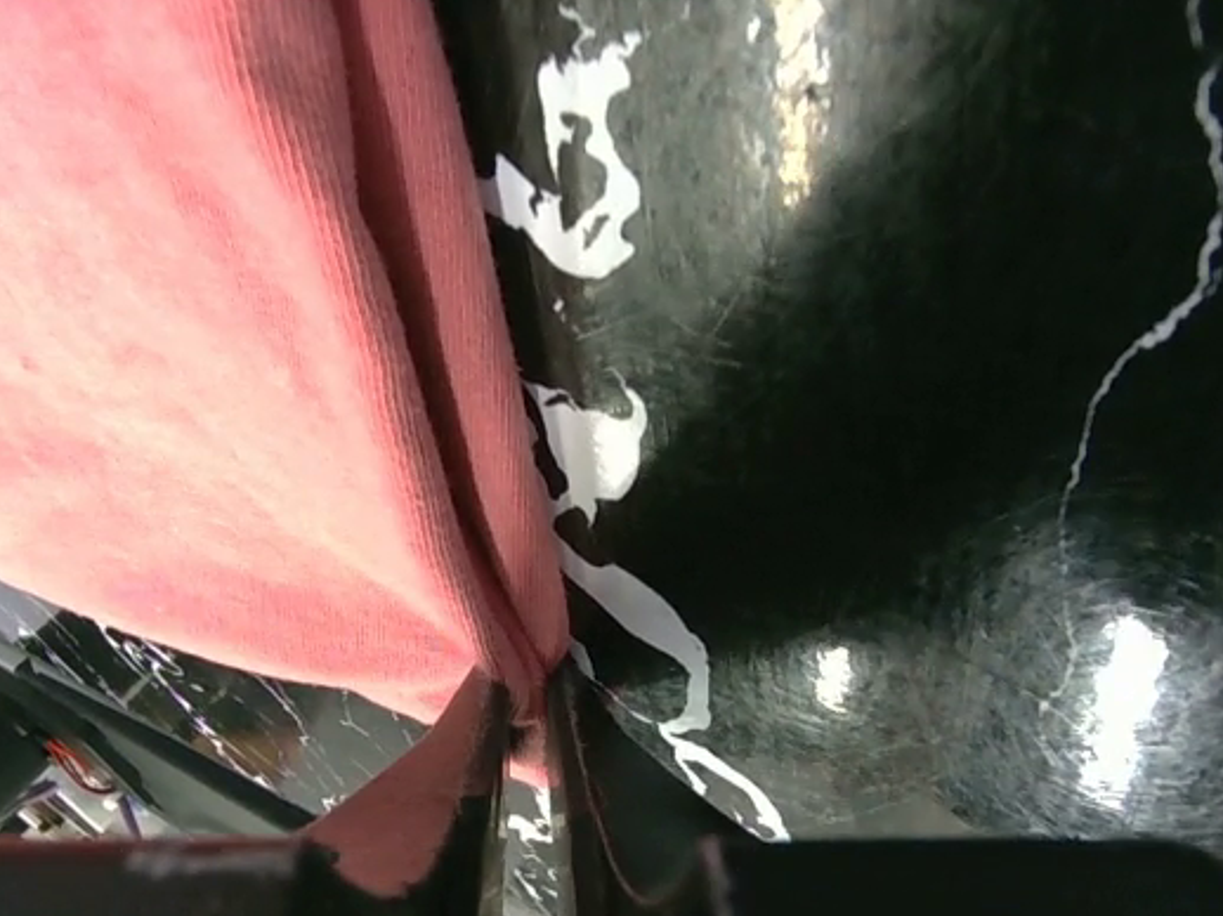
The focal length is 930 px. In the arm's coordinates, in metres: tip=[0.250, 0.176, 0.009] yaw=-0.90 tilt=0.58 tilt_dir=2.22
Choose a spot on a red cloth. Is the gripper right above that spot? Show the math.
Red cloth: at (138, 312)
Where the gripper would land: (527, 680)
Gap right in the image ≈ -0.055 m
Gap up in the image ≈ 0.054 m
Image right, in the arm's axes = (cos(yaw), sin(yaw)) = (cos(-0.90), sin(-0.90)) = (0.622, -0.783)
Image up, in the arm's axes = (-sin(yaw), cos(yaw)) = (0.783, 0.622)
Move = gap right × image right + gap up × image up = -0.055 × (0.622, -0.783) + 0.054 × (0.783, 0.622) = (0.008, 0.077) m
New position = tip + move = (0.250, 0.176) + (0.008, 0.077) = (0.258, 0.253) m
Distance to move = √(0.008² + 0.077²) = 0.077 m
Lined up (within 0.02 m)? 0.077 ≥ 0.02, so no
